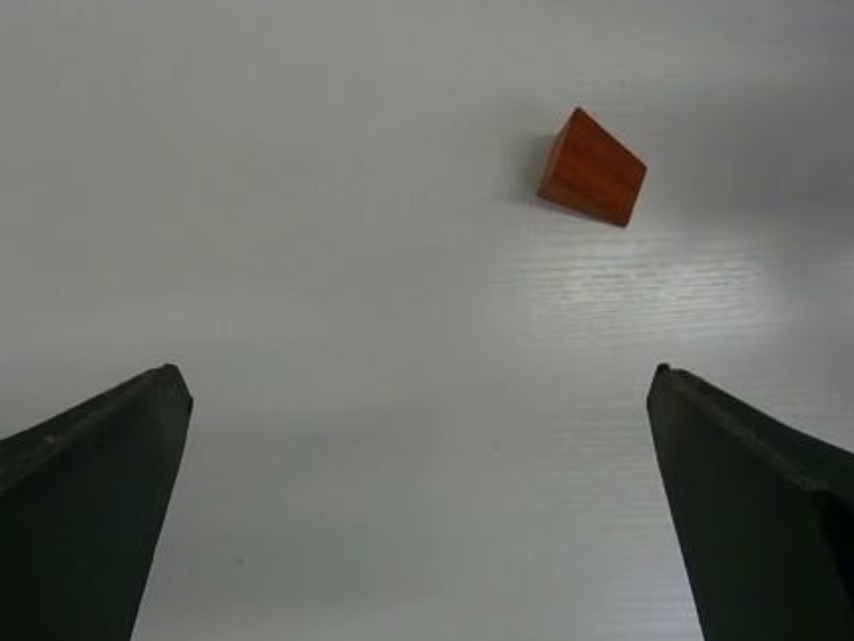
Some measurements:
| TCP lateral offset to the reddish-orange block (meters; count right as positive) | +0.07 |
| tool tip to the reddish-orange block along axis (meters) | 0.15 |
